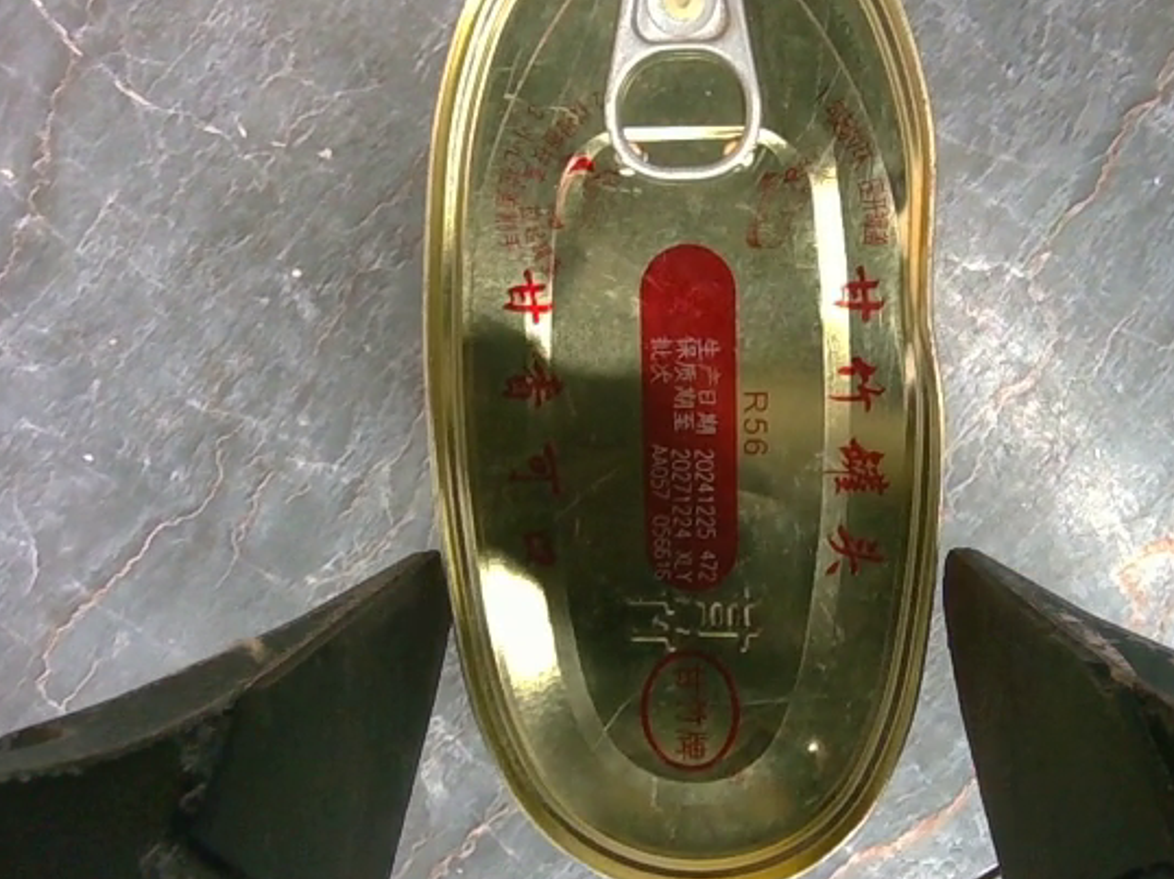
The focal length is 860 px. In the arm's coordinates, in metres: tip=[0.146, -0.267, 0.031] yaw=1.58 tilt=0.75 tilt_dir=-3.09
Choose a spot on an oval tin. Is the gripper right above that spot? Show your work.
Oval tin: at (688, 430)
Going straight down, the gripper lands at: (691, 571)
Offset right in the picture ≈ 0.001 m
Offset up in the picture ≈ 0.027 m
Picture right, in the arm's axes = (cos(yaw), sin(yaw)) = (cos(1.58), sin(1.58)) = (-0.009, 1.000)
Picture up, in the arm's axes = (-sin(yaw), cos(yaw)) = (-1.000, -0.009)
Move = offset right * picture right + offset up * picture up = 0.001 * (-0.009, 1.000) + 0.027 * (-1.000, -0.009) = (-0.027, 0.001) m
Goal = tip + move = (0.146, -0.267) + (-0.027, 0.001) = (0.119, -0.266) m
Distance to move = sqrt((-0.027)^2 + 0.001^2) = 0.027 m
Lined up (within 0.02 m)? 0.027 >= 0.02, so no
